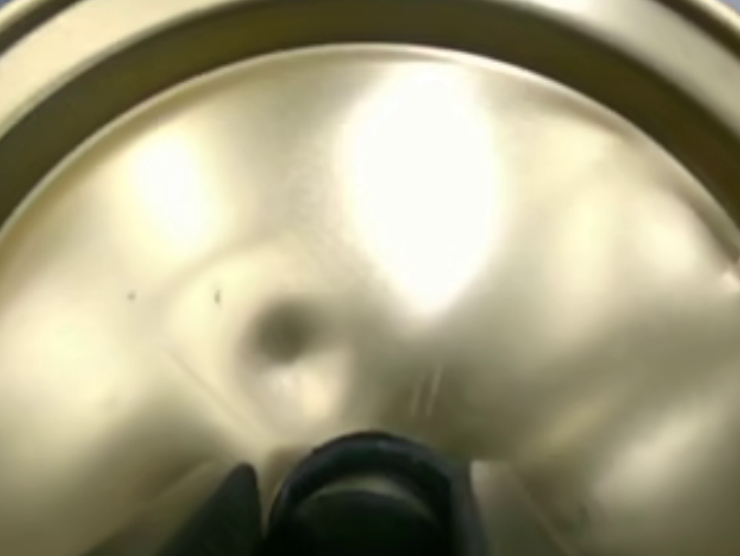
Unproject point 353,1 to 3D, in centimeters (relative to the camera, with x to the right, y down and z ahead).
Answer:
(-0.2, -4.1, 14.7)

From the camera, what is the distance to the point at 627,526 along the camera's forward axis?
14.3 cm

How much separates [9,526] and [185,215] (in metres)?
0.053

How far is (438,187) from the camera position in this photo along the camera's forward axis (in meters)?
0.148

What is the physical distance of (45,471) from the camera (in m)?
0.155

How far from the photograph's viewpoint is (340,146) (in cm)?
15.0

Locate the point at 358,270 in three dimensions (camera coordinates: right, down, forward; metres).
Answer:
(-0.001, -0.001, 0.149)

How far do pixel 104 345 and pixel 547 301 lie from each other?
66 millimetres

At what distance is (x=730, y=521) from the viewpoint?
142 millimetres

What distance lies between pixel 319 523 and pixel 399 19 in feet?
0.243

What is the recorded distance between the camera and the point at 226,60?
0.505 feet

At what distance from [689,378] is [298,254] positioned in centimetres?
6.0

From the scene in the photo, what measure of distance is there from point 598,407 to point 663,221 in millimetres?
29

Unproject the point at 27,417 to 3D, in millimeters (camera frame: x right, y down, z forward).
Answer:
(-51, 21, 156)

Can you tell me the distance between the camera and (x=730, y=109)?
0.141m

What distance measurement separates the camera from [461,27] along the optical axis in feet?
0.484

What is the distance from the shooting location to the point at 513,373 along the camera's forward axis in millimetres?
146
